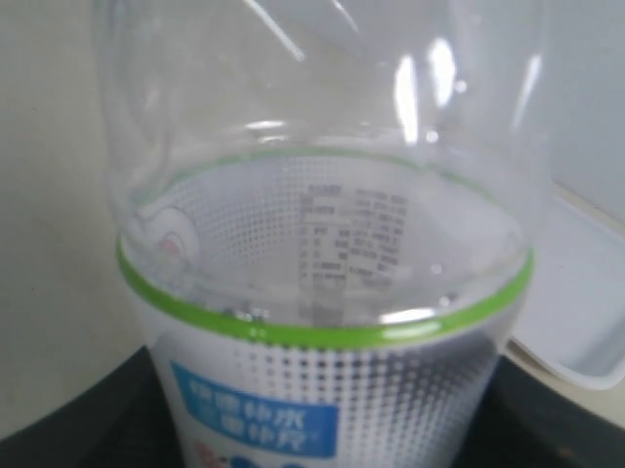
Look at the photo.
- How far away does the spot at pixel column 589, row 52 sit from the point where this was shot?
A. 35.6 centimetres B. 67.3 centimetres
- A
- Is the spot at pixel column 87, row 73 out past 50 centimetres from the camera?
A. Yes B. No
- B
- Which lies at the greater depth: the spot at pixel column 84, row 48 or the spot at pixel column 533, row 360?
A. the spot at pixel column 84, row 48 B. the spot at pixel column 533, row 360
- A
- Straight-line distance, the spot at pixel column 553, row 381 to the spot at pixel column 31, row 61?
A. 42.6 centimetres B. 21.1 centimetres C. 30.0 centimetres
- A
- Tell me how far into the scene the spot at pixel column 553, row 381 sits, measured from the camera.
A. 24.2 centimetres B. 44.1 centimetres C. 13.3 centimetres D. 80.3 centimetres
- A
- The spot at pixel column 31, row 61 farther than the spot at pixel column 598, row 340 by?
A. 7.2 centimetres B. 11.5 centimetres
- B
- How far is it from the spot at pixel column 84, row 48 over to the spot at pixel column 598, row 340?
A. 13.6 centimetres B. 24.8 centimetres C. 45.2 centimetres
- C
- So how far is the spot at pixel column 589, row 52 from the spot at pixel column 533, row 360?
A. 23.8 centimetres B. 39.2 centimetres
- A
